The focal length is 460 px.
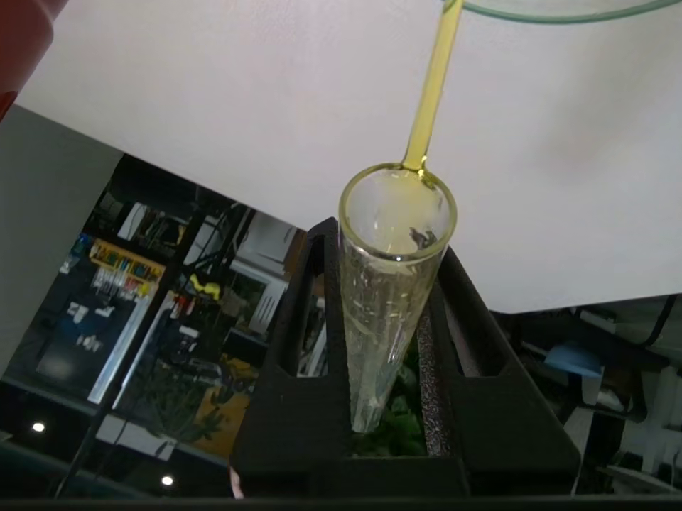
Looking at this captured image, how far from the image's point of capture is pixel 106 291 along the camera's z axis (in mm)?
2168

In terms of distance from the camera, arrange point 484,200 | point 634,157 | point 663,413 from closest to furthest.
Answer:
point 634,157, point 484,200, point 663,413

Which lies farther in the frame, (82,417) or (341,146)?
(82,417)

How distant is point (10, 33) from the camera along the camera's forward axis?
0.621 feet

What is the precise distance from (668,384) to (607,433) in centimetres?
48.4

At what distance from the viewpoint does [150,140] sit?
0.403 metres

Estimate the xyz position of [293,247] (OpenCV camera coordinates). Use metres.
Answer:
(-0.279, -0.048, 2.660)

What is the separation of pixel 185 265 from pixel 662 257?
1.907 metres

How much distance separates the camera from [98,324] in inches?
145.22

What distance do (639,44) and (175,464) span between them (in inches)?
156.97

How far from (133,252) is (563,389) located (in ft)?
6.579

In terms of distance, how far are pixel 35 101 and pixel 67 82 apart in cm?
10.9

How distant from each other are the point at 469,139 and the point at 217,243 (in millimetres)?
2088

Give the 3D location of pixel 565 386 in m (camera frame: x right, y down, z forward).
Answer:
(1.008, 0.587, 2.057)

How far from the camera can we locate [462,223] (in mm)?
305

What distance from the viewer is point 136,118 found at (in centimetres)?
36.3

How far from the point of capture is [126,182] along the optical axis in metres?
1.655

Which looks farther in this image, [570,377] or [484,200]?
[570,377]

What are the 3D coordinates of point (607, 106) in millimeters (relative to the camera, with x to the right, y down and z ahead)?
(95, -53, 162)

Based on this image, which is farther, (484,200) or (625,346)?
(625,346)

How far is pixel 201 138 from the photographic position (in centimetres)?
35.2

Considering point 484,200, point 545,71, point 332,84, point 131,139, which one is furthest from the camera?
point 131,139

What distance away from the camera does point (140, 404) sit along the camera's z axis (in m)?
3.464
